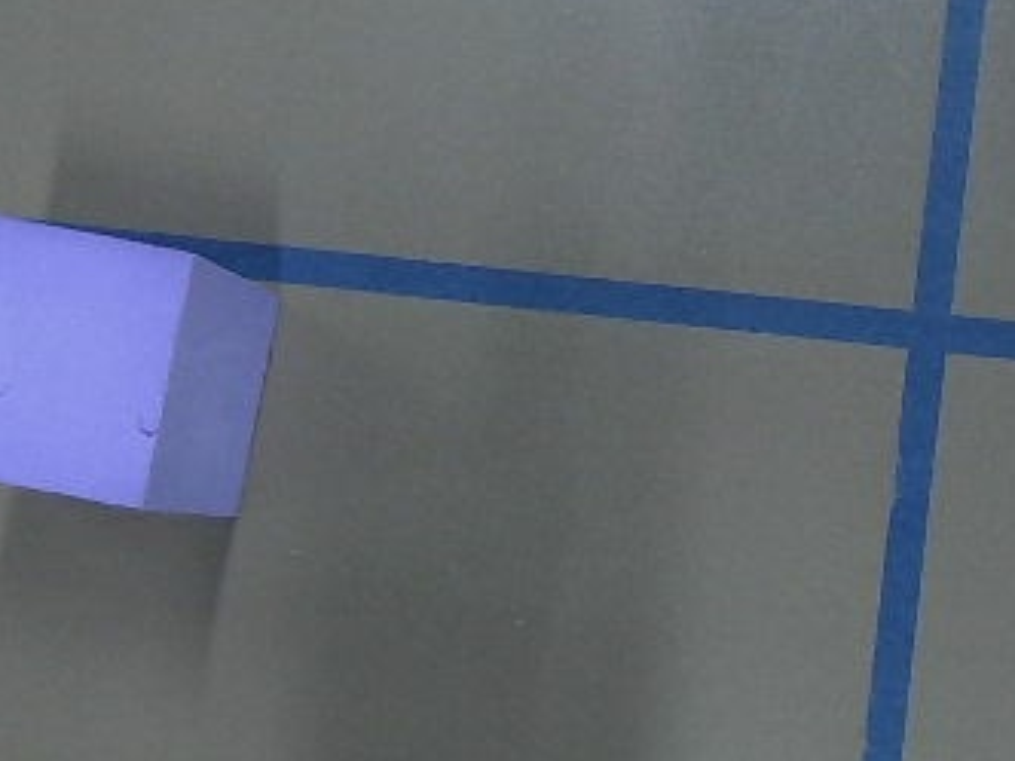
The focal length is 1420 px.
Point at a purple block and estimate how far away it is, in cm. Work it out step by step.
Location: (84, 365)
Opposite edges: (62, 494), (112, 239)
Size in pixels = √((112 - 62)² + (494 - 239)²) = 260 px
True size ≈ 6.0 cm
Distance = focal length × true size / size in pixels = 1420 × 6.0 / 260 = 32.8 cm
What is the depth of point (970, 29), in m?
0.379
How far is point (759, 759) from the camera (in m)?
0.369
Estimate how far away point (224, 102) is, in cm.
38.9
